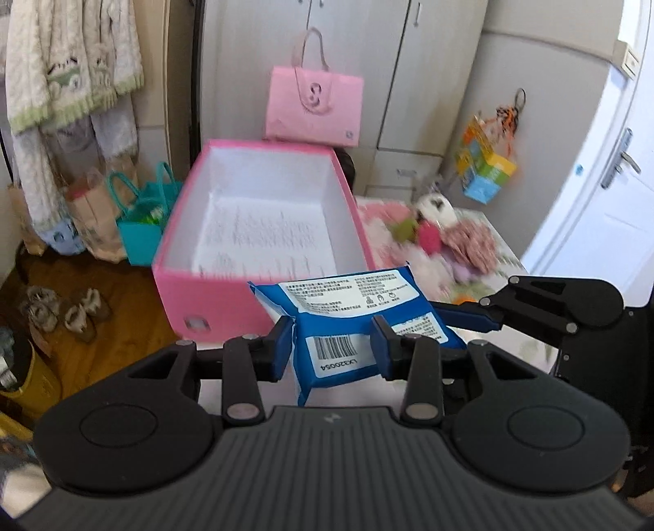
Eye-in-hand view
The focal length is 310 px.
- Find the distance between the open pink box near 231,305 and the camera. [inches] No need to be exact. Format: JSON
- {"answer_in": 10}
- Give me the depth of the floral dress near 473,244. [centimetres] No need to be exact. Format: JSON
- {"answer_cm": 42}
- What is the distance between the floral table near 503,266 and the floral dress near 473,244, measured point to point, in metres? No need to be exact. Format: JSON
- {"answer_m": 0.15}
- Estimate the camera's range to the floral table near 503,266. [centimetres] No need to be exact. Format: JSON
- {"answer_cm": 51}
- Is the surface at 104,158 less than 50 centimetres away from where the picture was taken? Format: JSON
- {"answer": false}
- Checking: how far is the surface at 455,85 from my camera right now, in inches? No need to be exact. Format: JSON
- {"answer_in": 42}
